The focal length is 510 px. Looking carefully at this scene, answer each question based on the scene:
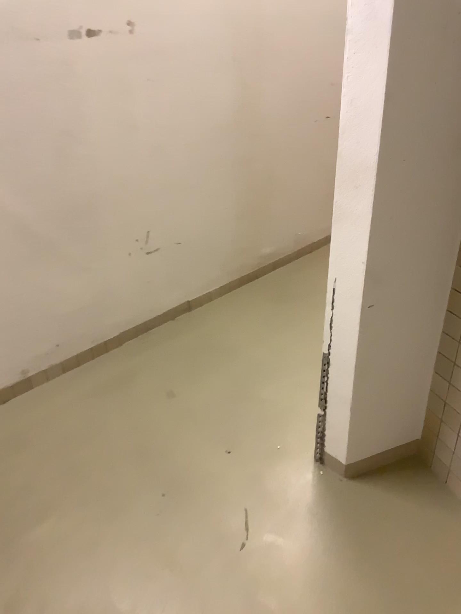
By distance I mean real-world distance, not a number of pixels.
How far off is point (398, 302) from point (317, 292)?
56.7 inches

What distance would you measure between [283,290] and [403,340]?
55.7 inches

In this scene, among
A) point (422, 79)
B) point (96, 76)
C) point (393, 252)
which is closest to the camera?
point (422, 79)

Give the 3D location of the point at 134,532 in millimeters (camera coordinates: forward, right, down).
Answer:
(1592, -294, 720)

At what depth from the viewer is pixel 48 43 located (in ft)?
5.88

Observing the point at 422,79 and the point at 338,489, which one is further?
the point at 338,489

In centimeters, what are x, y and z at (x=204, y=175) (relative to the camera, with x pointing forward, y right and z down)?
(253, -12, -62)

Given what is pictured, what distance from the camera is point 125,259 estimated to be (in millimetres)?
2357

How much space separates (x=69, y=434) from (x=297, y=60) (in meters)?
2.15

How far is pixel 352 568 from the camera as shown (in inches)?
57.7

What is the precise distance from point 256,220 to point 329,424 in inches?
60.1

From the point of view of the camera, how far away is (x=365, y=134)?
120 centimetres

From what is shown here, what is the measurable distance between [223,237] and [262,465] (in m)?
1.36

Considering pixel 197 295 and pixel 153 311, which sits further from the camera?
pixel 197 295

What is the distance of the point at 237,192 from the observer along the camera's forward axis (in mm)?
2742

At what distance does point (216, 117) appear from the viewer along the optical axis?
2449 mm

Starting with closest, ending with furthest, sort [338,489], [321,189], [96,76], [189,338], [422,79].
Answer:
[422,79]
[338,489]
[96,76]
[189,338]
[321,189]

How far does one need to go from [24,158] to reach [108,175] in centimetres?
37

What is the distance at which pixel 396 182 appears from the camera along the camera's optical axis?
4.12ft

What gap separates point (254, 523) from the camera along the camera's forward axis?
1602 mm

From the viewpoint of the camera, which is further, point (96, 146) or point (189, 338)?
point (189, 338)

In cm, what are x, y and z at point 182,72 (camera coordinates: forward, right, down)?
(222, -20, -99)

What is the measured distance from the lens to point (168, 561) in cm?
151
